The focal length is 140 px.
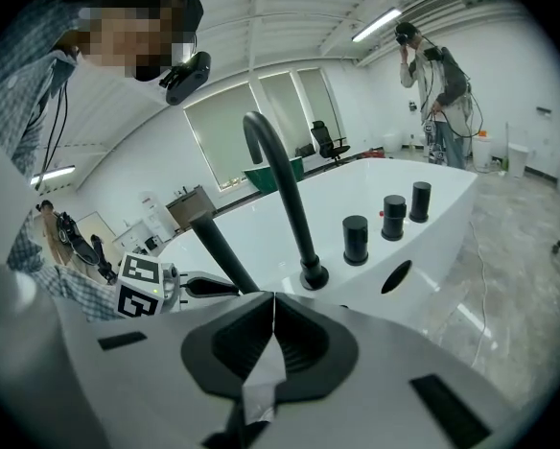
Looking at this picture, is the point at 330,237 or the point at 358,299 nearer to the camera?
the point at 358,299

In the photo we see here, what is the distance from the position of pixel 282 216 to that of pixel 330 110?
383.5cm

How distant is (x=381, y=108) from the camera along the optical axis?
294.4cm

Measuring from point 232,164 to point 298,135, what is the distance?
68.92 inches

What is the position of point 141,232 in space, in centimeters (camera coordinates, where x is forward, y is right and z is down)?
(275.8, -346.3, 22.4)

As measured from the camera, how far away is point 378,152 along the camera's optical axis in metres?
1.641

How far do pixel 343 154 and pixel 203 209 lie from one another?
12.161 ft

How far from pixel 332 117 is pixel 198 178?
12.183 feet

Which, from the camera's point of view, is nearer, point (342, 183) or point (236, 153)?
point (342, 183)

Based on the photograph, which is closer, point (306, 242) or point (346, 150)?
point (306, 242)

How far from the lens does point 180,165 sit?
2743 mm

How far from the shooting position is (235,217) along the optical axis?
2.846 feet

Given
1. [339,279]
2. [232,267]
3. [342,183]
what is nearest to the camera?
[232,267]

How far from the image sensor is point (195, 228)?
16.3 cm

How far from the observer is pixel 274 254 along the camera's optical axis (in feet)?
3.157

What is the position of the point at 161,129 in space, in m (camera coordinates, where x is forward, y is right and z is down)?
(2.301, -2.639, -2.118)

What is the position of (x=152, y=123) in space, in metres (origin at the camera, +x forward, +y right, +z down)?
(2.166, -2.846, -2.281)

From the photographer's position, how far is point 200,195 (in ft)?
8.996

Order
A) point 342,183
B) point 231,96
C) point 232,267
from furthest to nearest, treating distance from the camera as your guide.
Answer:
point 231,96, point 342,183, point 232,267

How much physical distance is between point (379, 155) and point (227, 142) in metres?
2.973

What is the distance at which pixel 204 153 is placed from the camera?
2848 millimetres

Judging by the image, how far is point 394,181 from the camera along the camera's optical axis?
70.9cm

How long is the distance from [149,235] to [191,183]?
1861 mm
